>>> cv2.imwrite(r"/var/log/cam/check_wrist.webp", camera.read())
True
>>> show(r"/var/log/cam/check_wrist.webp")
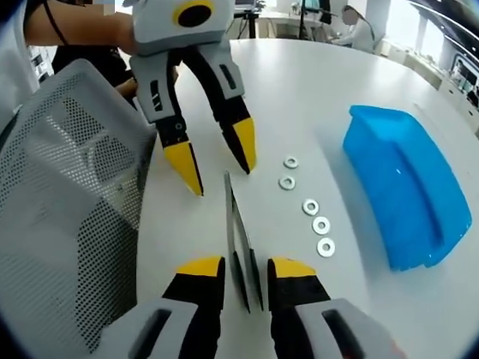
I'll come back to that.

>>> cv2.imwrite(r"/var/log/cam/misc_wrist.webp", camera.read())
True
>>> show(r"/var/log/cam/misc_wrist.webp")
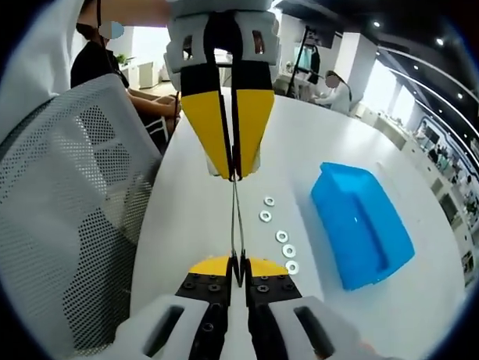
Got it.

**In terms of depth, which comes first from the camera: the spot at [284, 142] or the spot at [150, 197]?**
spot at [150, 197]

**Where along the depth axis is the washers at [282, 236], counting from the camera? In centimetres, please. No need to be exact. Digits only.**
17

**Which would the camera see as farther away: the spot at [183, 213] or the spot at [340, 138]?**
spot at [340, 138]

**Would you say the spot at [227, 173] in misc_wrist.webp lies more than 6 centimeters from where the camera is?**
yes

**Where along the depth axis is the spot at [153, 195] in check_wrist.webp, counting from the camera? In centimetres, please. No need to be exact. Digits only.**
16

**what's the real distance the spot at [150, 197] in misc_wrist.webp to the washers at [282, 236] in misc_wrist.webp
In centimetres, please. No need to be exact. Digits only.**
16

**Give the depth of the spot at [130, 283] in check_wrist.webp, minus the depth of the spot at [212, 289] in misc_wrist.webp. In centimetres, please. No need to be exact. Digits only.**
7

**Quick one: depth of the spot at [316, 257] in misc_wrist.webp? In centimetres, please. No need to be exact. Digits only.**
16

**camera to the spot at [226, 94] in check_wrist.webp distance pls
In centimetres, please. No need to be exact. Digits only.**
14

